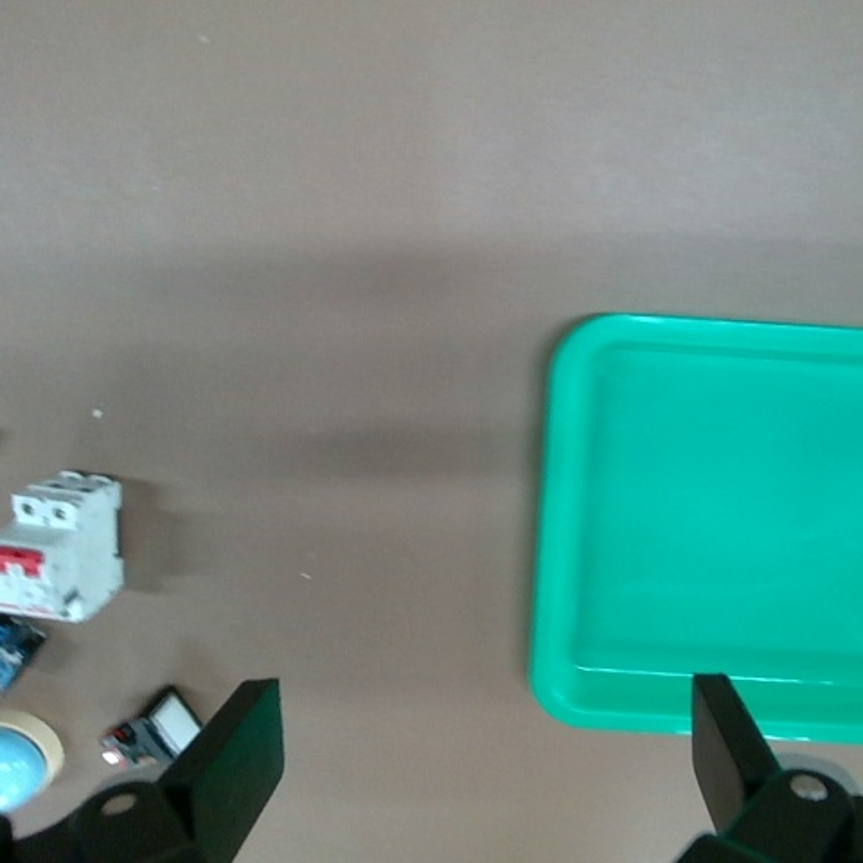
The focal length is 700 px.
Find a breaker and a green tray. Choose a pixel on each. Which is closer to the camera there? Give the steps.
Breaker: pixel (51, 565), depth ≈ 37.4 cm
Green tray: pixel (842, 520), depth ≈ 42.6 cm
Depths: 37.4 < 42.6
Closer: breaker
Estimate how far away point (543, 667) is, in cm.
43.5
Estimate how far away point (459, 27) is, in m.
0.351
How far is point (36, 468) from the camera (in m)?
0.425
